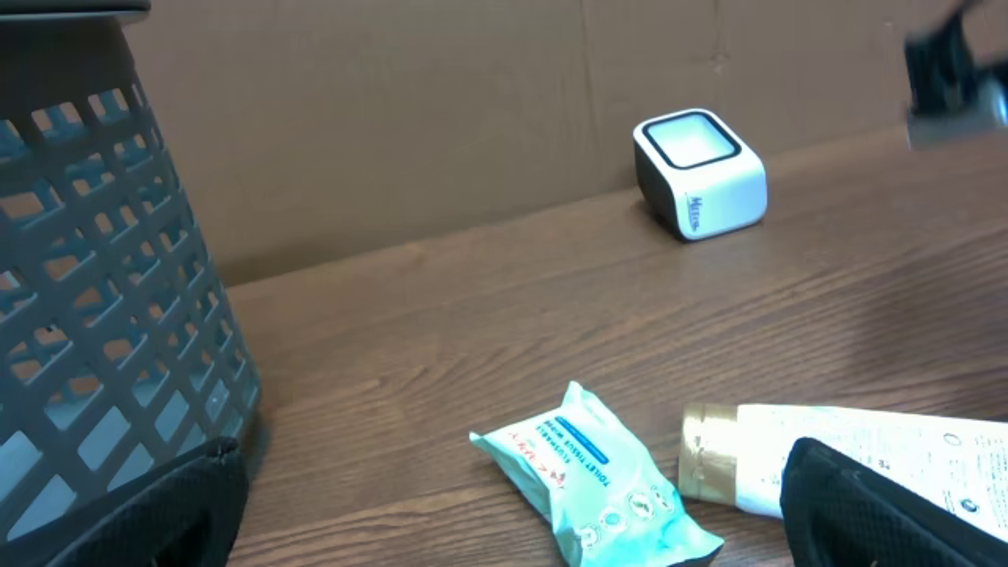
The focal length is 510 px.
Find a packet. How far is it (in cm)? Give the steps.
Location: (572, 457)
Edges: (552, 526), (646, 449)
Size in pixels = sqrt((646 - 552)^2 + (526 - 449)^2) = 122 px
Real size: about 5.9 cm
Depth = focal length * real size / size in pixels = 510 * 5.9 / 122 = 24.7 cm
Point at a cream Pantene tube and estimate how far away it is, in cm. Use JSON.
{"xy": [939, 454], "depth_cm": 20.5}
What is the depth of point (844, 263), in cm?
40.0
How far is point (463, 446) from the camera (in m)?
0.32
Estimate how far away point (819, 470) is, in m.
0.08
